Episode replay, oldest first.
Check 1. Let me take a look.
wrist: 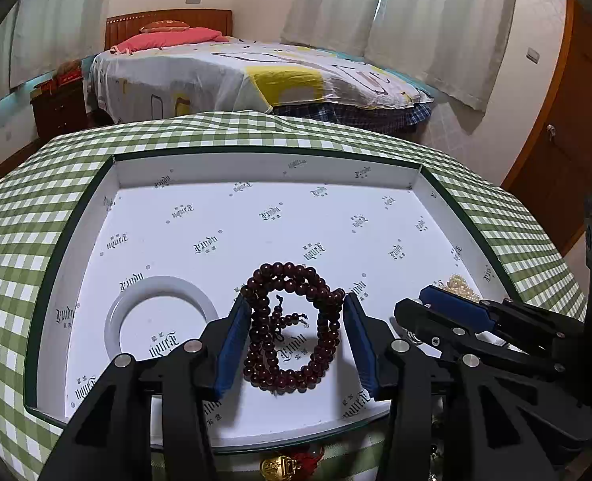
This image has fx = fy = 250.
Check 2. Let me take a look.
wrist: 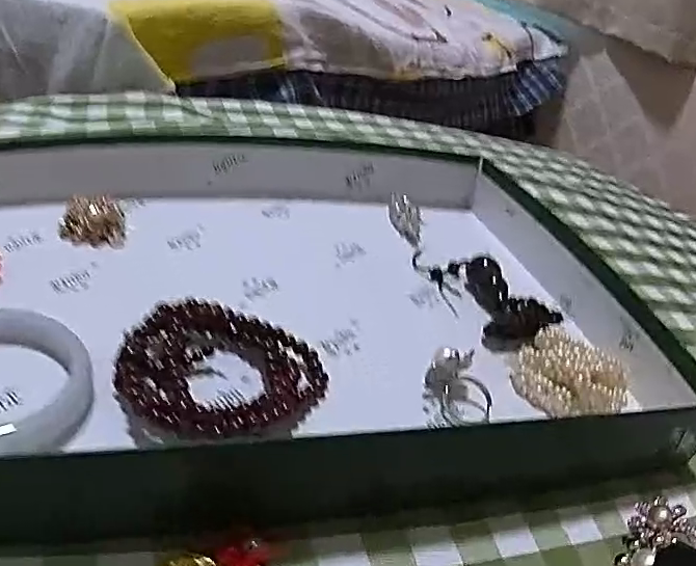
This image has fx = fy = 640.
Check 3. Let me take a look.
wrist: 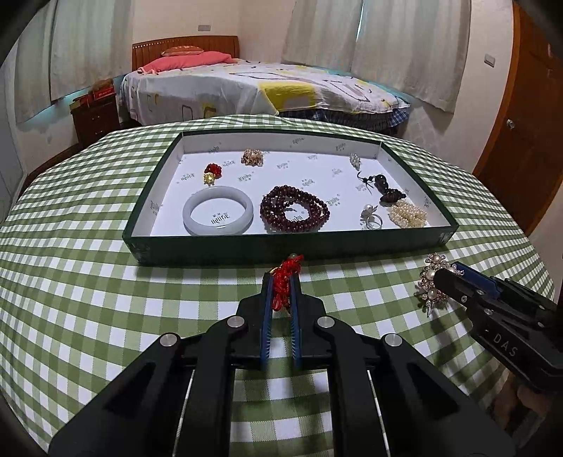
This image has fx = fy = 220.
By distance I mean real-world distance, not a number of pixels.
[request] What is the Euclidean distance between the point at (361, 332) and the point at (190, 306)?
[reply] 12.6 cm
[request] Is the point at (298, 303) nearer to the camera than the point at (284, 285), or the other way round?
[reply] The point at (298, 303)
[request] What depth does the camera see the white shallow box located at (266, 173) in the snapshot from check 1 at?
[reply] 22.3 cm
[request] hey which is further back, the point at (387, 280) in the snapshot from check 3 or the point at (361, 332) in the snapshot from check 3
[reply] The point at (387, 280) in the snapshot from check 3
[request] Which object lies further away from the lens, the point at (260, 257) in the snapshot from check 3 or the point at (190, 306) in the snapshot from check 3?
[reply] The point at (260, 257) in the snapshot from check 3
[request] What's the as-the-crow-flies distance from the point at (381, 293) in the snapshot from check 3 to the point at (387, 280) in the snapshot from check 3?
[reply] 1.7 cm
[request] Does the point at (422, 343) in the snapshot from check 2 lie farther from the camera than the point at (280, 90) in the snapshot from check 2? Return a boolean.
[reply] False
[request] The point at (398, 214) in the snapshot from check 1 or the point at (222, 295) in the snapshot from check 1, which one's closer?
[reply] The point at (222, 295) in the snapshot from check 1
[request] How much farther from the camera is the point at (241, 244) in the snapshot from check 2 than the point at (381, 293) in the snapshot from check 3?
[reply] 12.8 cm
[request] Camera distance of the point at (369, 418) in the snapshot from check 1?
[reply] 7.8 cm
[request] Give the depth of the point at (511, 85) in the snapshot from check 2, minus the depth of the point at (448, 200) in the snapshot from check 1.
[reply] 120.2 cm
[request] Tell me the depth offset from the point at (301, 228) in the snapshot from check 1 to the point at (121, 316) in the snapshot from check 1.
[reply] -7.9 cm
